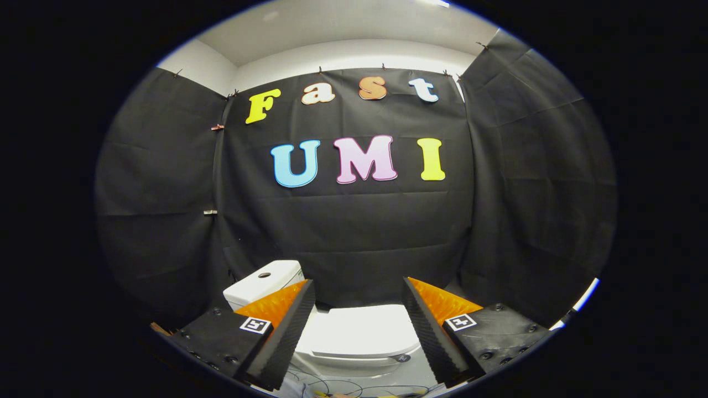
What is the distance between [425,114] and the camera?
1089 millimetres

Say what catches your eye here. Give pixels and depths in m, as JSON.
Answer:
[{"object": "toilet lid", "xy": [359, 330], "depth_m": 0.506}, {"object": "black cloth wall", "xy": [354, 232], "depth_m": 1.019}]

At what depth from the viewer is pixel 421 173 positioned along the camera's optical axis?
103.0 centimetres

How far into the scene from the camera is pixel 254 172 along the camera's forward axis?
1.044 m

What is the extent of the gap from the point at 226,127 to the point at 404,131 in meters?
1.458

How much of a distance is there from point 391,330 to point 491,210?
0.919 metres

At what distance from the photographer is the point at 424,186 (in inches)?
40.30

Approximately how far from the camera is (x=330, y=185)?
1.028 meters

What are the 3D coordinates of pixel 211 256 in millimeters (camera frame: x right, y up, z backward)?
(-1057, -412, -933)

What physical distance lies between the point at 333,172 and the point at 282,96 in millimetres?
949

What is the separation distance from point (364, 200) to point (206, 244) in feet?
3.822

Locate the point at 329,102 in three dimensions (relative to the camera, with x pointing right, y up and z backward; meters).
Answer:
(-0.216, 0.876, -1.118)

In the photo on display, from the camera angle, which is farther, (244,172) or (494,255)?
(244,172)

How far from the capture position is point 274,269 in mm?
577

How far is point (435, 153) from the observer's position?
1.039 m

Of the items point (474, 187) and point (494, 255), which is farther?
point (474, 187)

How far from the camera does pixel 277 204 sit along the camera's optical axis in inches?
40.39
